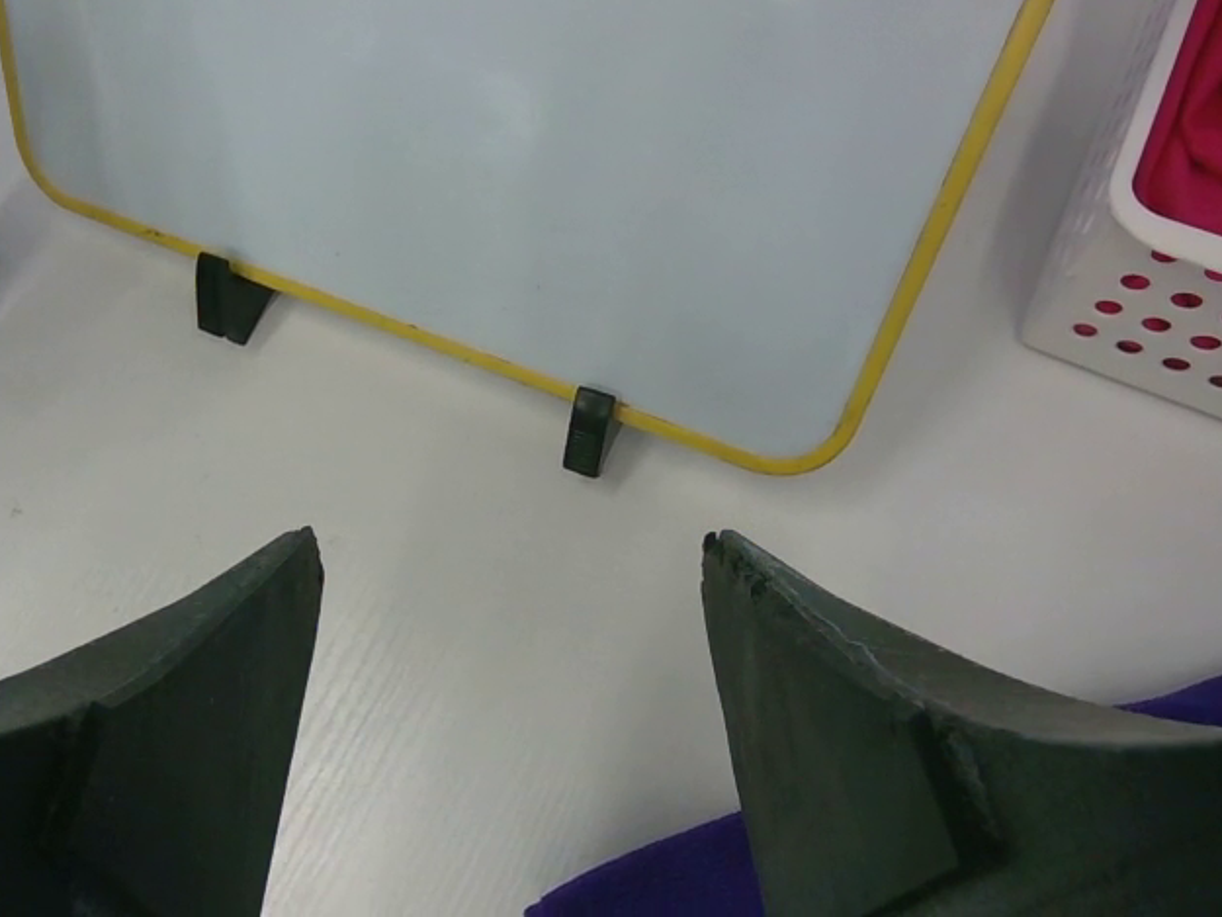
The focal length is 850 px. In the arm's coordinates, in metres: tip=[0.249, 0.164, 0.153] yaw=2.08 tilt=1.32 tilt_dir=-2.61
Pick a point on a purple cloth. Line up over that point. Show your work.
Purple cloth: at (685, 876)
Going straight down, the gripper lands at: (552, 680)
Offset right in the picture ≈ 0.038 m
Offset up in the picture ≈ -0.058 m
Picture right, in the arm's axes = (cos(yaw), sin(yaw)) = (cos(2.08), sin(2.08)) = (-0.487, 0.873)
Picture up, in the arm's axes = (-sin(yaw), cos(yaw)) = (-0.873, -0.487)
Move = offset right × picture right + offset up × picture up = 0.038 × (-0.487, 0.873) + (-0.058) × (-0.873, -0.487) = (0.032, 0.061) m
Target = tip + move = (0.249, 0.164) + (0.032, 0.061) = (0.281, 0.225) m
Length of the move = √(0.032² + 0.061²) = 0.069 m
Lined up to begin with (within 0.02 m)? 0.069 ≥ 0.02, so no
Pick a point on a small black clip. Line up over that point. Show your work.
Small black clip: at (231, 300)
Going straight down, the gripper lands at: (552, 680)
Offset right in the picture ≈ -0.119 m
Offset up in the picture ≈ 0.141 m
Picture right, in the arm's axes = (cos(yaw), sin(yaw)) = (cos(2.08), sin(2.08)) = (-0.487, 0.873)
Picture up, in the arm's axes = (-sin(yaw), cos(yaw)) = (-0.873, -0.487)
Move = offset right × picture right + offset up × picture up = -0.119 × (-0.487, 0.873) + 0.141 × (-0.873, -0.487) = (-0.065, -0.173) m
Target = tip + move = (0.249, 0.164) + (-0.065, -0.173) = (0.184, -0.009) m
Length of the move = √((-0.065)² + (-0.173)²) = 0.185 m
Lined up to begin with (within 0.02 m)? 0.185 ≥ 0.02, so no
